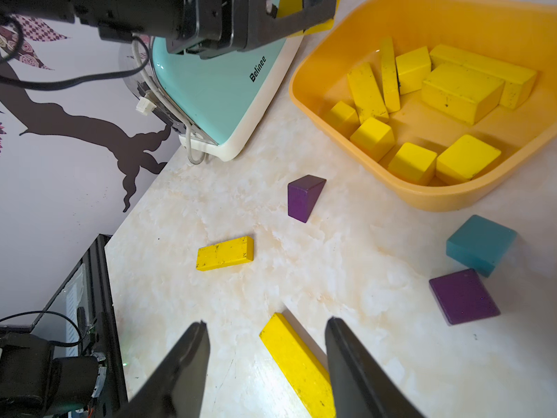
Question: Would you say the thick yellow bar seen at (229, 253) is left or right of the gripper?
Answer: From what I can see, left.

Question: How much up or down, in tool terms, separates the jaws' aim from the orange-yellow plastic tub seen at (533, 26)?
Answer: Go 12.0 centimetres up.

Question: In gripper-forward terms, how far away is the orange-yellow plastic tub from the tips?
Answer: 16.0 centimetres or so.

Question: Determine whether the teal cube is within 20 centimetres of the end-effector fingertips.
Answer: yes

